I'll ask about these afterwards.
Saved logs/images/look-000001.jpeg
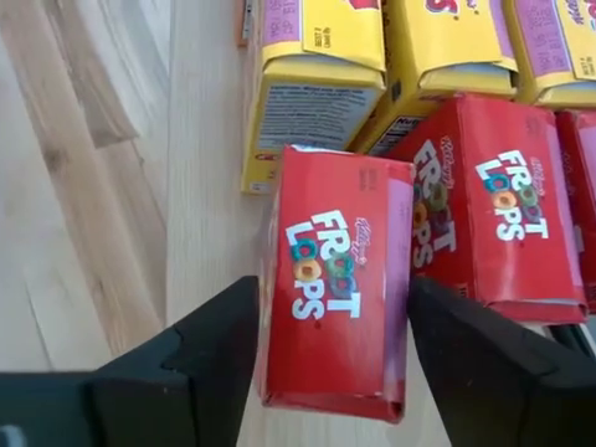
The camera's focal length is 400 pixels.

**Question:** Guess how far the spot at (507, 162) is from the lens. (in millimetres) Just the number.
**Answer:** 122

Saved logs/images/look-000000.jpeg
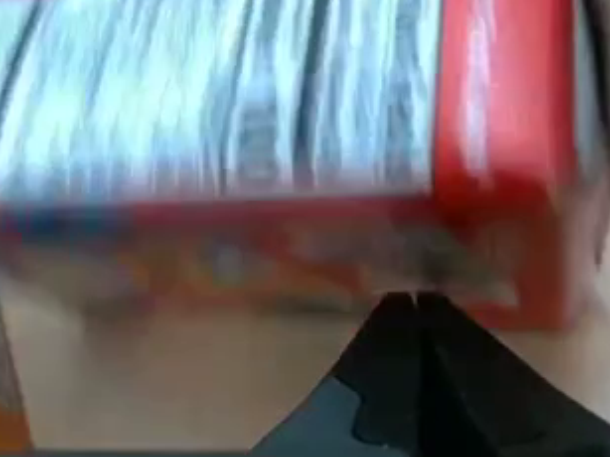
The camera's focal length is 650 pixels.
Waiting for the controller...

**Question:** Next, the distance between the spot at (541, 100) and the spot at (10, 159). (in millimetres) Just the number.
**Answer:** 75

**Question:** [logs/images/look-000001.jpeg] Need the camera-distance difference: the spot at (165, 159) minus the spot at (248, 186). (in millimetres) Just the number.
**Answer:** 159

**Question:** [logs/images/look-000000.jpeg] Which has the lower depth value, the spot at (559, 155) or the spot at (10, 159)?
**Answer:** spot at (559, 155)

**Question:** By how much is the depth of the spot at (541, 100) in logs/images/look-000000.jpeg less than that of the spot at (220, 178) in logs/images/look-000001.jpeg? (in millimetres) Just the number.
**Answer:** 158

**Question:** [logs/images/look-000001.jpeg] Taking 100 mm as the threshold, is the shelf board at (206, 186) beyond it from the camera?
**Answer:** Yep

